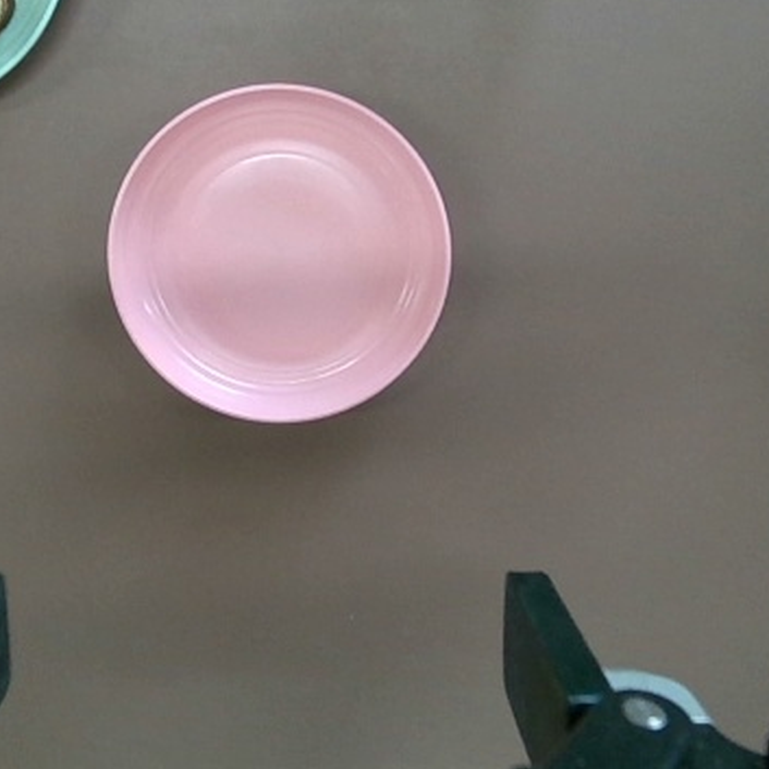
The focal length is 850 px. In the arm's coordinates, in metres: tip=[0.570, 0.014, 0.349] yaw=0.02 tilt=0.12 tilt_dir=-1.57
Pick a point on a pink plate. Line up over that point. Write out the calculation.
Pink plate: pixel (277, 247)
Spot straight below the gripper: (295, 258)
Gap right in the image ≈ -0.011 m
Gap up in the image ≈ 0.007 m
Image right, in the arm's axes = (cos(yaw), sin(yaw)) = (cos(0.02), sin(0.02)) = (1.000, 0.020)
Image up, in the arm's axes = (-sin(yaw), cos(yaw)) = (-0.020, 1.000)
Move = gap right × image right + gap up × image up = -0.011 × (1.000, 0.020) + 0.007 × (-0.020, 1.000) = (-0.011, 0.007) m
Target = tip + move = (0.570, 0.014) + (-0.011, 0.007) = (0.559, 0.021) m
Distance to move = √((-0.011)² + 0.007²) = 0.013 m
Lined up before moving (within 0.02 m)? 0.013 < 0.02, so yes
